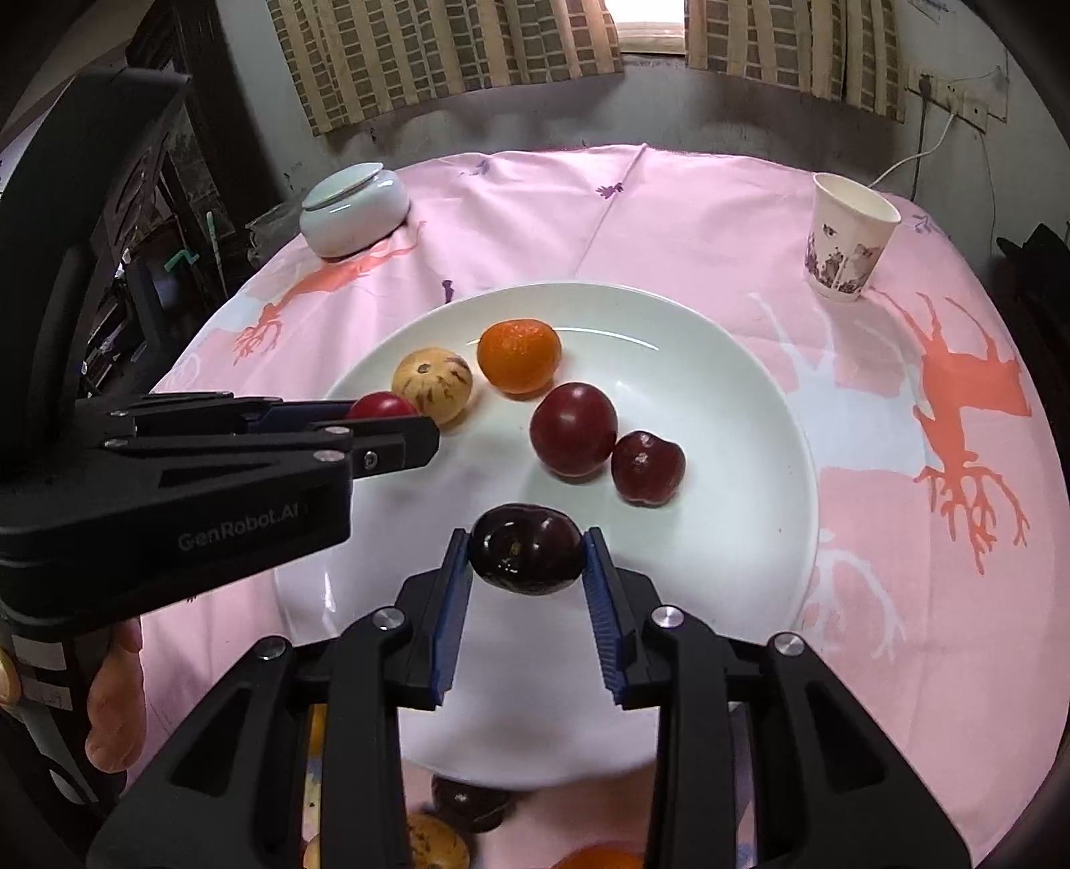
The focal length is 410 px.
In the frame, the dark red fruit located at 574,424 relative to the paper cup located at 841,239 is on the left.
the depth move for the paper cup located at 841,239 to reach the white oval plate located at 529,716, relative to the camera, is closer
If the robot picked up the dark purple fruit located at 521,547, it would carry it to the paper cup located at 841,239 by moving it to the right in the frame.
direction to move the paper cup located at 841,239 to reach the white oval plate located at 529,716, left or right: left
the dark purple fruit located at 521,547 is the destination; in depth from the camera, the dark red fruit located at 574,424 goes closer
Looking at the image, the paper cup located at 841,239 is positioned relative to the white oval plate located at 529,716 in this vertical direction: up.
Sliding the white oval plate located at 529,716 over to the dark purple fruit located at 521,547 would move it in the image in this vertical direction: up.
